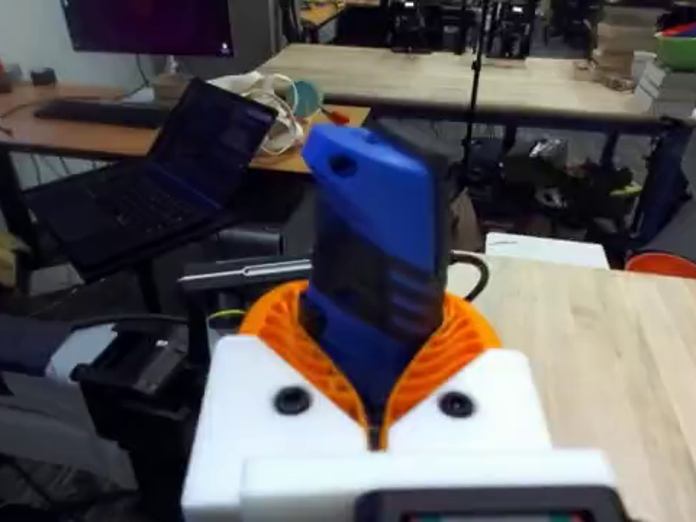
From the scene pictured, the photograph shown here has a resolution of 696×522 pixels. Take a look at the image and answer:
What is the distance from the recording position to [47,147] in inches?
60.80

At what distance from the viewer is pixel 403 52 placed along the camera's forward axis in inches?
109.74

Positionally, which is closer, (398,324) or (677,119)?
(398,324)

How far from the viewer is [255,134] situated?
3.024 ft

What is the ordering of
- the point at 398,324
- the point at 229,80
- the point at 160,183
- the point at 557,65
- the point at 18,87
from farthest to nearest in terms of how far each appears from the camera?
the point at 557,65 → the point at 18,87 → the point at 229,80 → the point at 160,183 → the point at 398,324

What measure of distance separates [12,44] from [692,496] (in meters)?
2.664

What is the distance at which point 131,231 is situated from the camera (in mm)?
883

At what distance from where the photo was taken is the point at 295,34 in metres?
3.190

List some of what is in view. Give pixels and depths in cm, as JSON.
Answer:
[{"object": "laptop", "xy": [168, 167], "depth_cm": 104.8}]

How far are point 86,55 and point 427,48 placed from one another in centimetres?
173.4

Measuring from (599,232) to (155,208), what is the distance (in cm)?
221.3

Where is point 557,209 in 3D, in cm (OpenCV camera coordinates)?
(102.3, -25.2, 256.2)

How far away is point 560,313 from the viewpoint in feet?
2.403

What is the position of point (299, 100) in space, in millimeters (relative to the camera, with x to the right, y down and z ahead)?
(-150, -497, 1640)

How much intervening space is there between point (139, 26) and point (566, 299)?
1670mm

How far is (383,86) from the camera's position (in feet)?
7.193

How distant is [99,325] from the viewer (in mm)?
389

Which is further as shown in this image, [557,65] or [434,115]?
[557,65]
